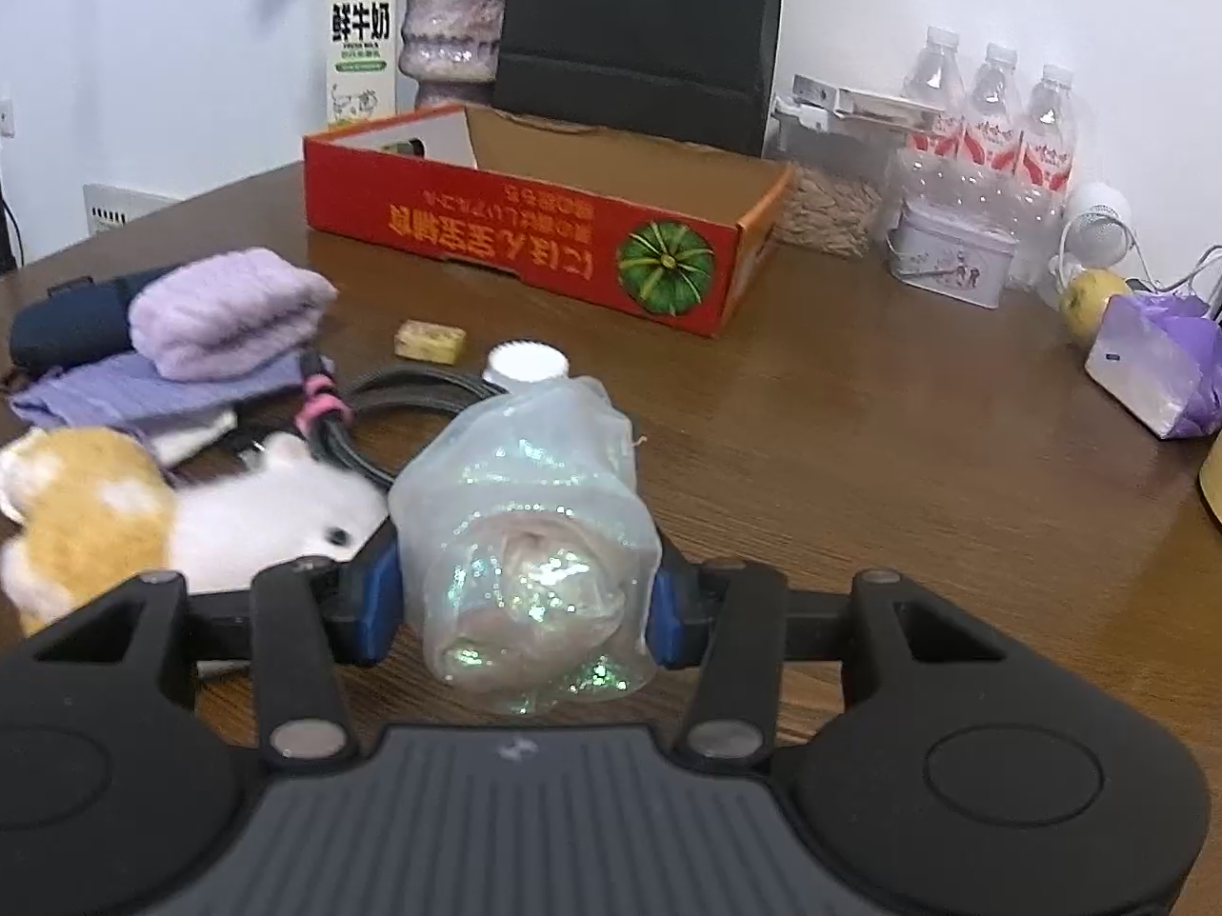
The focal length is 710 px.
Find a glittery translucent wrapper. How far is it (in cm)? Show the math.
Pixel: (530, 544)
Edge pixels: (403, 575), (654, 525)
Size in pixels = √((654 − 403)² + (575 − 525)²) = 256 px
True size ≈ 4.2 cm
Depth = focal length × true size ÷ size in pixels = 710 × 4.2 ÷ 256 = 11.6 cm
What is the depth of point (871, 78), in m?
0.591
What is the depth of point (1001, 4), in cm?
49.2
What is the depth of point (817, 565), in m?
0.246
